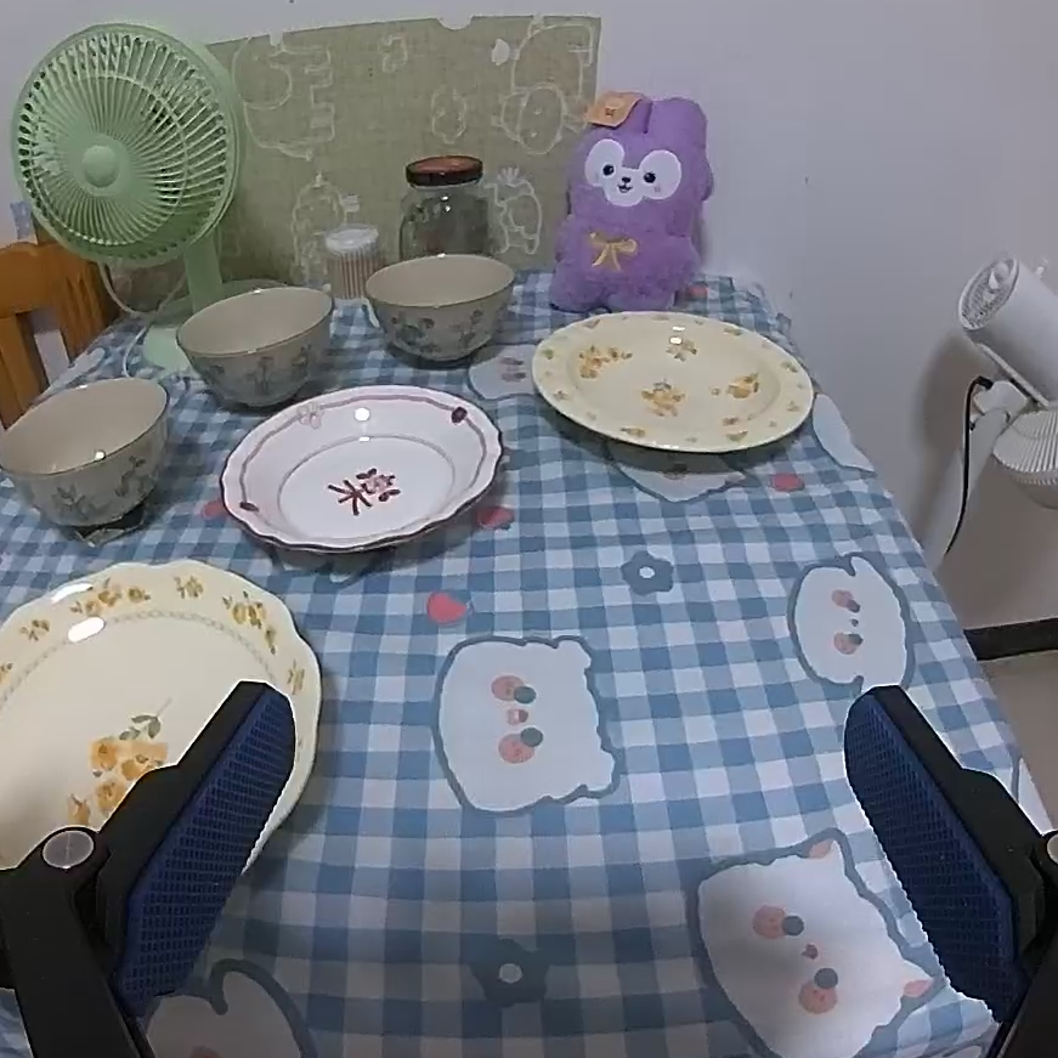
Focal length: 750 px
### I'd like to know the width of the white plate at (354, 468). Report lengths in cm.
About 17.3 centimeters

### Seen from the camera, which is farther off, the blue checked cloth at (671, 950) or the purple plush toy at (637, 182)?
The purple plush toy

